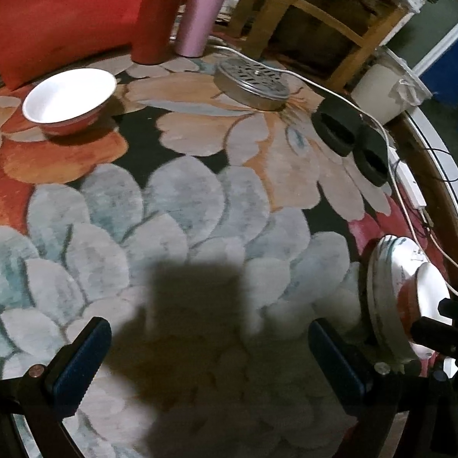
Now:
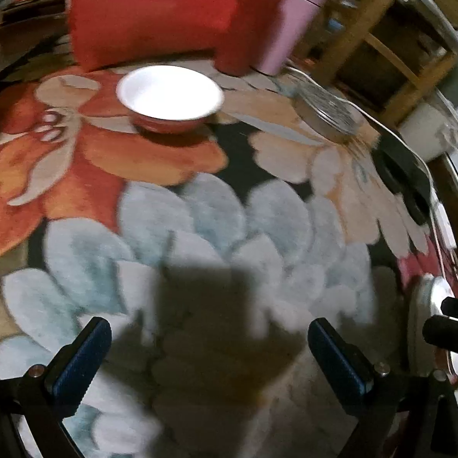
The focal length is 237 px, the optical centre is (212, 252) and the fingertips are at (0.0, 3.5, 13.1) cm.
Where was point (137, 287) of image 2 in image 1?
[42, 281]
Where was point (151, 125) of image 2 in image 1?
[52, 130]
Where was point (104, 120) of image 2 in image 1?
[20, 134]
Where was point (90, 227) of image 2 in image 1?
[5, 233]
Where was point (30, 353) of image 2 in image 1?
out of view
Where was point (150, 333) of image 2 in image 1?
[56, 323]
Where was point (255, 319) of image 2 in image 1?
[156, 302]
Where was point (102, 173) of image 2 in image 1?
[16, 183]
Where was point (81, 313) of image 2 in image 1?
[1, 311]
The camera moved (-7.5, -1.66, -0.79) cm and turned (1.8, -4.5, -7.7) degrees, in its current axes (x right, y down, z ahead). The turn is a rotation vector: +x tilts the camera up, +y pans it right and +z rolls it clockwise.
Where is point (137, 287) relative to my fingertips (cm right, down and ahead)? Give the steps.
Match in image 1: (42, 281)
Lens distortion: too large to triangulate
Depth by eye ≈ 18.3 cm
Right of the camera ≈ -6.0 cm
Down from the camera ≈ 2.8 cm
From the fingertips = (right, down, depth) - fingertips = (-6.0, 2.8, 18.3) - (0.0, 3.5, 13.1) = (-6.0, -0.7, 5.2) cm
Between the fingers? no
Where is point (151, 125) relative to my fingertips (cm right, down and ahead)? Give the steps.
Match in image 1: (52, 130)
Lens distortion: too large to triangulate
Depth by eye ≈ 20.1 cm
Right of the camera ≈ -5.9 cm
Down from the camera ≈ -12.4 cm
From the fingertips = (right, down, depth) - fingertips = (-5.9, -12.4, 20.1) - (0.0, 3.5, 13.1) = (-5.9, -15.9, 7.0) cm
Between the fingers? no
